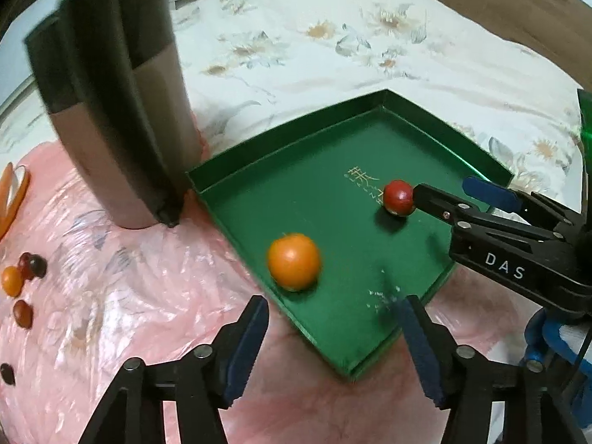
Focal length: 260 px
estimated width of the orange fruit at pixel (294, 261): 0.037 m
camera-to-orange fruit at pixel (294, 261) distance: 0.166 m
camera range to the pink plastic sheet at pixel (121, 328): 0.149 m
